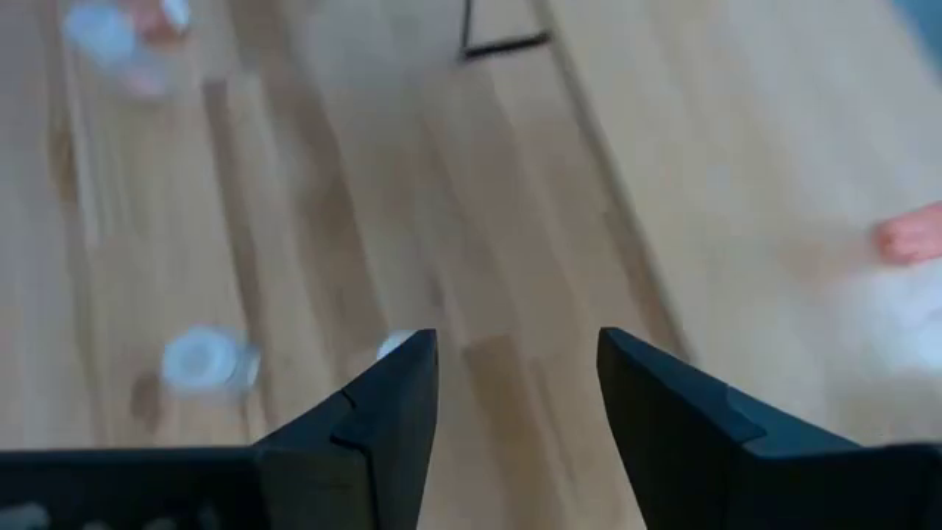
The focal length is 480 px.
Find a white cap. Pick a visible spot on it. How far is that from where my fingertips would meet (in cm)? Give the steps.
Where the fingertips would meet: at (527, 347), depth ≈ 10.9 cm
White cap: at (203, 354), depth ≈ 30.5 cm
Ahead = object depth - fingertip depth = 30.5 - 10.9 = 19.6 cm
Right of the fingertips ≈ -18.9 cm
Down from the fingertips ≈ 3.8 cm
Distance = sqrt(ahead^2 + right^2 + down^2) = sqrt(19.6^2 + (-18.9)^2 + 3.8^2) = 27.5 cm
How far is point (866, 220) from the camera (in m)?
0.219
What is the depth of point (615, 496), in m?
0.313
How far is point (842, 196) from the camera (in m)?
0.221
